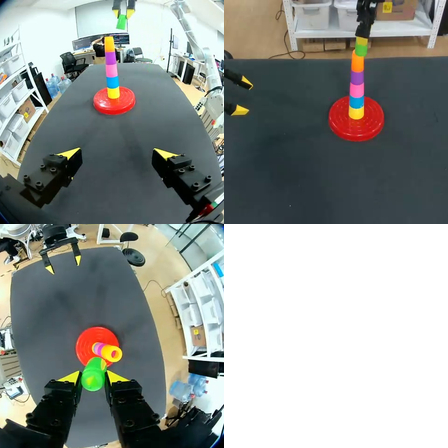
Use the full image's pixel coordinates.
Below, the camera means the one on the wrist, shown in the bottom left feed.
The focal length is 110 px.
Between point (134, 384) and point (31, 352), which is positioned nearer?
point (134, 384)

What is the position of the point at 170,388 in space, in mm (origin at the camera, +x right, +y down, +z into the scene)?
(979, 845, 1359)

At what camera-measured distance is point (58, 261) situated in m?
0.402

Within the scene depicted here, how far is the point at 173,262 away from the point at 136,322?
92.38 inches

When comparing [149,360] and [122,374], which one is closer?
[122,374]

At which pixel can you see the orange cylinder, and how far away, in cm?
(114, 353), 19.3 cm

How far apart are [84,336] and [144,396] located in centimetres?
41.8

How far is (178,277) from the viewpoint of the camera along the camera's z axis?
1577 mm

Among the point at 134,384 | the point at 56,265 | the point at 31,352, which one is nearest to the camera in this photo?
the point at 134,384

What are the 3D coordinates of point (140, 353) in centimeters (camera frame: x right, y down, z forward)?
(13.1, 7.7, 46.3)

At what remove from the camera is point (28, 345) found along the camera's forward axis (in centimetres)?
35.0

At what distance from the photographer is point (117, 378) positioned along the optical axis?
9.8 cm

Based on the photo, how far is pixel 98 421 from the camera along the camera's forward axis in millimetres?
389

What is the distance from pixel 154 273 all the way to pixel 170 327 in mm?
899

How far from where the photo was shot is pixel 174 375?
4.575 ft

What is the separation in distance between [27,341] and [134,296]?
21.33 inches

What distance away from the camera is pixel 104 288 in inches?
17.66

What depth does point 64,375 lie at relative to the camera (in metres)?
0.380

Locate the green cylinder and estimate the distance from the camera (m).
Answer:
[91, 381], 0.083 m
